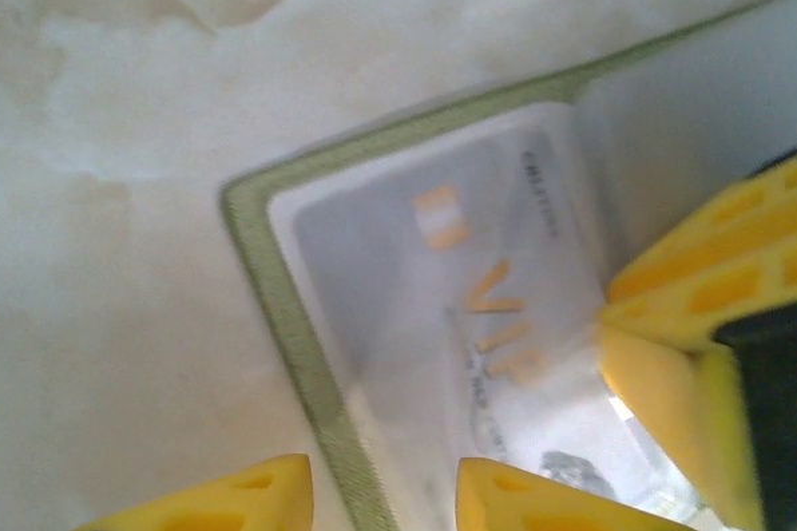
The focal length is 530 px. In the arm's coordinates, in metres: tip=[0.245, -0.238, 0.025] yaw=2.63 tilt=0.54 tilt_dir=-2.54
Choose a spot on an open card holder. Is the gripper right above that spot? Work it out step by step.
Open card holder: at (296, 353)
Where the gripper would land: (367, 460)
Offset right in the picture ≈ -0.014 m
Offset up in the picture ≈ 0.022 m
Picture right, in the arm's axes = (cos(yaw), sin(yaw)) = (cos(2.63), sin(2.63)) = (-0.872, 0.490)
Picture up, in the arm's axes = (-sin(yaw), cos(yaw)) = (-0.490, -0.872)
Move = offset right · picture right + offset up · picture up = -0.014 · (-0.872, 0.490) + 0.022 · (-0.490, -0.872) = (0.001, -0.026) m
Goal = tip + move = (0.245, -0.238) + (0.001, -0.026) = (0.246, -0.264) m
Length of the move = √(0.001² + (-0.026)²) = 0.026 m
Lined up (within 0.02 m)? 0.026 ≥ 0.02, so no
